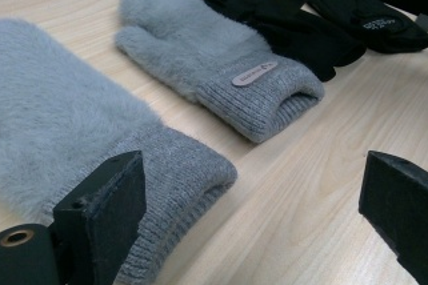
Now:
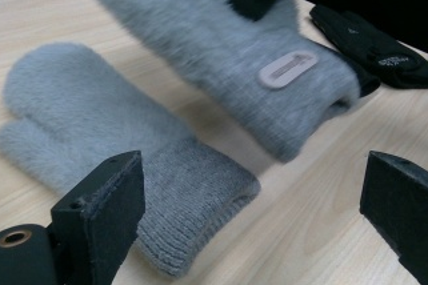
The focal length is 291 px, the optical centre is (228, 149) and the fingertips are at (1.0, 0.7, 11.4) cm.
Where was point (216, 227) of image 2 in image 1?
[188, 223]
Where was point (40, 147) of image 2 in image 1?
out of view
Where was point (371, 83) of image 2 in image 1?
[355, 49]
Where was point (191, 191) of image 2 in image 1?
[154, 185]
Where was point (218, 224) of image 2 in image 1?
[189, 220]
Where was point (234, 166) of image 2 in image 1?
[205, 152]
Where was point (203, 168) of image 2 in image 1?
[168, 157]
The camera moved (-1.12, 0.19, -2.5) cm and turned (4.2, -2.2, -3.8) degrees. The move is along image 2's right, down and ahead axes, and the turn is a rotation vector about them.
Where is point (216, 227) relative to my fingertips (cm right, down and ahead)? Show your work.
Match in image 1: (188, 223)
Lens distortion: small
Without the rotation = (188, 223) rotated by (-4.2, 2.2, 3.8) degrees = (193, 243)
Disparity in x = 193 − 216 = -23 px
Pixels from centre = 193 − 228 = -35 px
Depth = (focal length × move right − pixels from centre × move ahead) ÷ disparity = (291 × (-1.12) − (-35) × (-2.5)) ÷ (-23) = (-325.92 − 87.5) ÷ (-23) = -413.42 ÷ (-23) = 18.0 cm
Right of the camera = (x − centre x) × depth ÷ focal length = (216 − 228) × 18.0 ÷ 291 = -0.7 cm
Down from the camera = (y − centre y) × depth ÷ focal length = (227 − 149) × 18.0 ÷ 291 = 4.8 cm
Offset = (right, down, depth) − fingertips = (-0.7, 4.8, 18.0) − (1.0, 0.7, 11.4) = (-1.7, 4.1, 6.6) cm
Between the fingers? no
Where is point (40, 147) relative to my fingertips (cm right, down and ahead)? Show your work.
Match in image 1: out of view, so can't triangulate
Estimated depth ≈ 18.7 cm
Right of the camera = (x − centre x) × depth ÷ focal length = (40 − 228) × 18.7 ÷ 291 = -12.1 cm
Down from the camera = (y − centre y) × depth ÷ focal length = (147 − 149) × 18.7 ÷ 291 = -0.1 cm
Offset = (right, down, depth) − fingertips = (-12.1, -0.1, 18.7) − (1.0, 0.7, 11.4) = (-13.1, -0.8, 7.3) cm
Between the fingers? no
